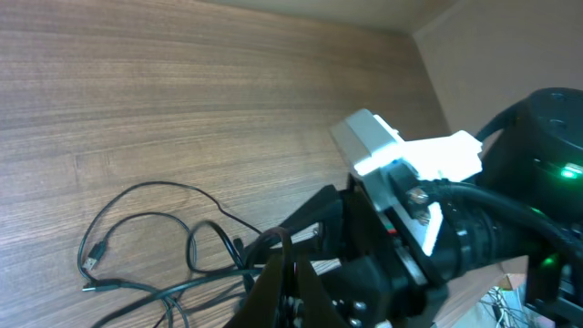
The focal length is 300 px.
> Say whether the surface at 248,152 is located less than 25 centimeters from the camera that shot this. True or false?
false
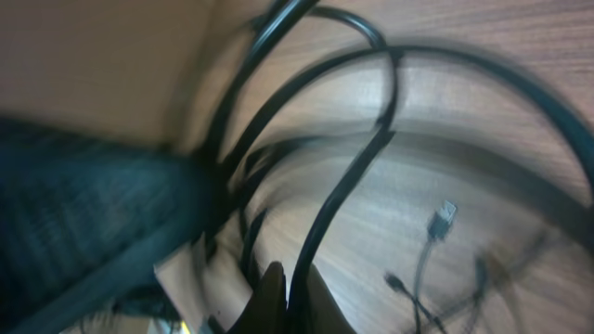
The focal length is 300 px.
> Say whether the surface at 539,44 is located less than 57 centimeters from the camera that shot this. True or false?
true
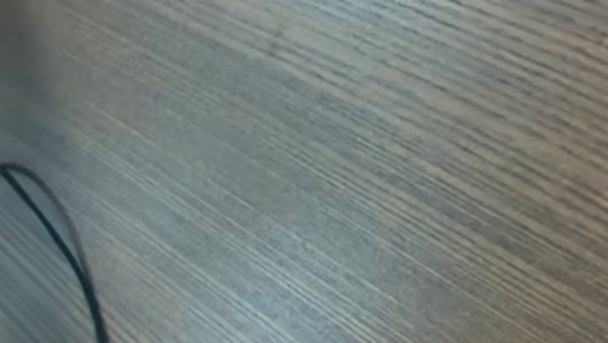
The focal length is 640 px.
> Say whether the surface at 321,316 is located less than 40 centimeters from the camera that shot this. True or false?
true
